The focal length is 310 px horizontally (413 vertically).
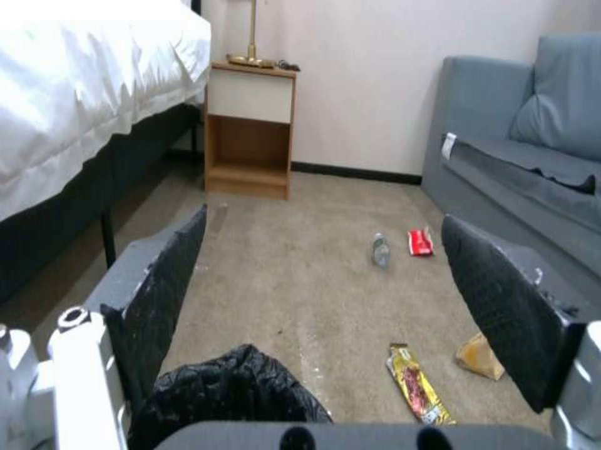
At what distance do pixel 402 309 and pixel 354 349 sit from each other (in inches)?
9.09

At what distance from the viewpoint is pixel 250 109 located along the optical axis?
1341 millimetres

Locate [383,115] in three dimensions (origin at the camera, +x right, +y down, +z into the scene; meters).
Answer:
(0.485, -0.478, 1.766)

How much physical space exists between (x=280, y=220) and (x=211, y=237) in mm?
302

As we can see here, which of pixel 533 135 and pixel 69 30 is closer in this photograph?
pixel 69 30

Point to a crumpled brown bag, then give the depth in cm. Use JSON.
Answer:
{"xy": [480, 356], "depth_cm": 73.9}

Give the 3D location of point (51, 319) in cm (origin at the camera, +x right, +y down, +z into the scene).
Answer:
(-60.0, 17.0, 73.3)

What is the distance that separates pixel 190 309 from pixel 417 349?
1.971 feet

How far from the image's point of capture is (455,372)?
745 millimetres

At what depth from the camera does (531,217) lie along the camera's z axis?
38.47 inches

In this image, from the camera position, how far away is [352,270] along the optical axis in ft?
3.44

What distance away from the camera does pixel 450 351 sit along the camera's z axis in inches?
31.51

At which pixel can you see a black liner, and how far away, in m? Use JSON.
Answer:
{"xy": [232, 390], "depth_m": 0.307}

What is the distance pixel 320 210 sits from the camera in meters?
1.42

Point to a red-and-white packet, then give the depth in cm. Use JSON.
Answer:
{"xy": [420, 242], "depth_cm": 122.9}

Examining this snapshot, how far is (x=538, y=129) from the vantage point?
147.0cm

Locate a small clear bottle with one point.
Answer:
(379, 250)

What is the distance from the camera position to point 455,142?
1449 mm

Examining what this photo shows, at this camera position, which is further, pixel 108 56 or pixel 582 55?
pixel 582 55

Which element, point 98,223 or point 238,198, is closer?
point 98,223

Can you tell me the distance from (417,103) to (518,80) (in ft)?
1.62

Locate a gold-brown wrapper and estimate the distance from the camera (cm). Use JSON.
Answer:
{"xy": [418, 384], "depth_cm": 67.9}
